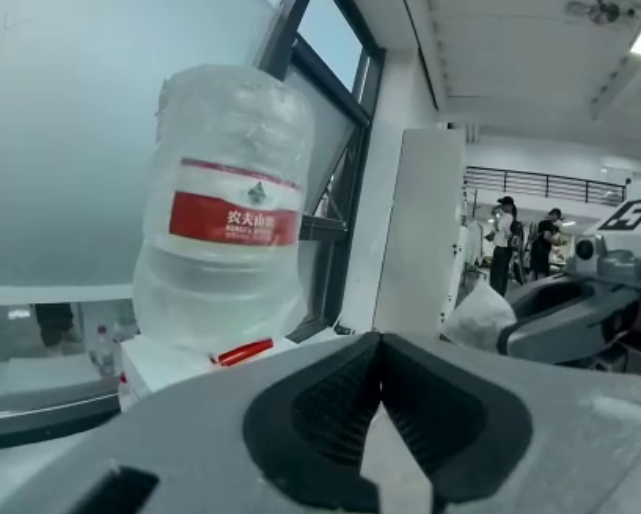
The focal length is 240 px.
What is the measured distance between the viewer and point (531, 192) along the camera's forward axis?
484.2 centimetres

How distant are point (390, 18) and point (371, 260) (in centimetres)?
174.8

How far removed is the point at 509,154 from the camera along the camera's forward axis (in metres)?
4.90

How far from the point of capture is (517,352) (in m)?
0.11

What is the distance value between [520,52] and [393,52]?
3.843 ft

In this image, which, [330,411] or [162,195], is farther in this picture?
[162,195]

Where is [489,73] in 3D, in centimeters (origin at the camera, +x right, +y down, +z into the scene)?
(159.4, -181.0, 151.9)

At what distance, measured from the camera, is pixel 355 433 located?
91mm

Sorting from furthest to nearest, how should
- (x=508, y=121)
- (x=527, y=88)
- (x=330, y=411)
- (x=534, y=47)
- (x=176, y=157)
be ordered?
(x=508, y=121) → (x=527, y=88) → (x=534, y=47) → (x=176, y=157) → (x=330, y=411)

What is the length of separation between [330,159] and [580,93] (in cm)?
271.1

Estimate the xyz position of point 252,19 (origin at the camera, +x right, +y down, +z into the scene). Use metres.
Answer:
(-0.343, -0.938, 0.704)

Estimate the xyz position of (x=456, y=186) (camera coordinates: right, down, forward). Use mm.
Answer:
(819, -423, 1243)

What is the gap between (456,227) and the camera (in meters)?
1.32

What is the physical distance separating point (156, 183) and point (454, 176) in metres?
1.46

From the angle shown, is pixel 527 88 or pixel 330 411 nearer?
pixel 330 411

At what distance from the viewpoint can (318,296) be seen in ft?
5.96

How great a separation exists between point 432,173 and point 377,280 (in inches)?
31.27

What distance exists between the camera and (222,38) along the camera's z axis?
66.5 cm

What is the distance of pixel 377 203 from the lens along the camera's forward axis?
1529 millimetres

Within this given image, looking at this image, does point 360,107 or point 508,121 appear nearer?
point 360,107

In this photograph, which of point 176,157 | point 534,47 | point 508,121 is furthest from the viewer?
point 508,121

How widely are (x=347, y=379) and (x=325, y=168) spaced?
5.182 feet

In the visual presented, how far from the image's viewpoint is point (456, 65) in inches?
62.90
